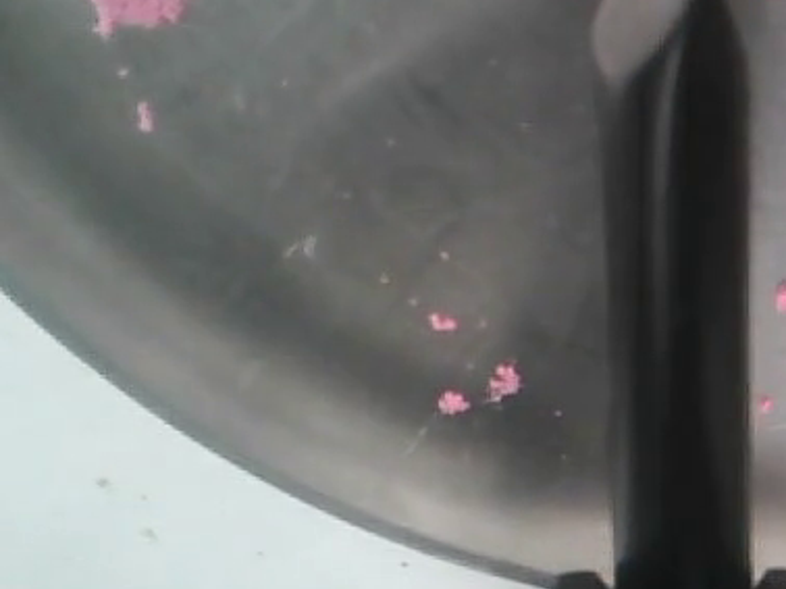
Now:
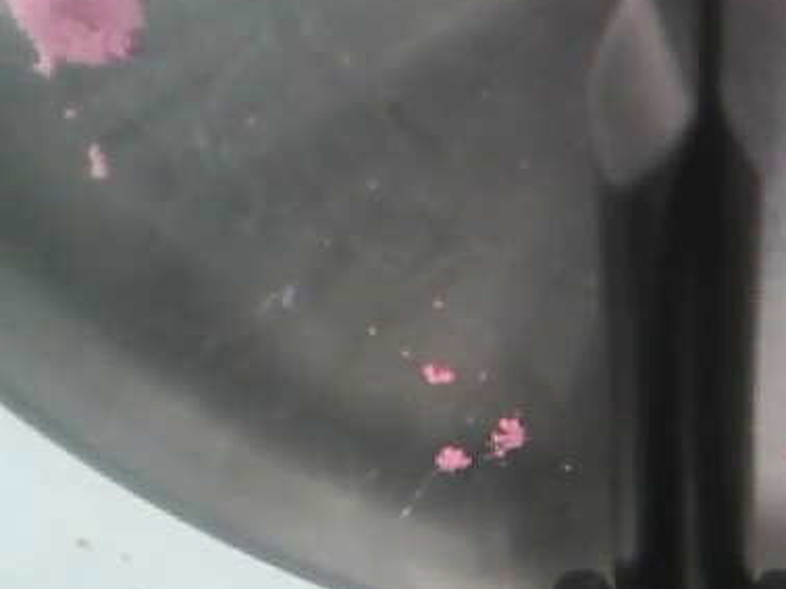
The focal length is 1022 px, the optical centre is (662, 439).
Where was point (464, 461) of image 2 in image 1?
[463, 405]
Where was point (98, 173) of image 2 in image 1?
[145, 127]
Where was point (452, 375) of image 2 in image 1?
[454, 323]
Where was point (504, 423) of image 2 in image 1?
[500, 370]
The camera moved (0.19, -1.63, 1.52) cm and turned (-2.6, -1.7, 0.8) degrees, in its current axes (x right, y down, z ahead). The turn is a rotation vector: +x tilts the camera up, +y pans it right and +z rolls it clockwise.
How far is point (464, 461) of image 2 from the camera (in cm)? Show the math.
In image 1: (463, 405)
Lens distortion: small
Corrected for the turn = (463, 405) rotated by (2.6, 1.7, -0.8) degrees = (493, 361)
Disparity in y = 361 − 461 = -100 px
Pixels from centre = 361 − 439 = -78 px
Depth = (focal length × move down − pixels from centre × move ahead) / disparity = (1022 × (-1.63) − (-78) × 1.52) / (-100) = (-1665.86 − (-118.56)) / (-100) = -1547.3 / (-100) = 15.5 cm
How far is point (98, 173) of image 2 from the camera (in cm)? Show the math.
In image 1: (145, 127)
Lens distortion: small
Corrected for the turn = (145, 127) rotated by (2.6, 1.7, -0.8) degrees = (171, 88)
Disparity in y = 88 − 173 = -85 px
Pixels from centre = 88 − 439 = -351 px
Depth = (focal length × move down − pixels from centre × move ahead) / disparity = (1022 × (-1.63) − (-351) × 1.52) / (-85) = (-1665.86 − (-533.52)) / (-85) = -1132.34 / (-85) = 13.3 cm
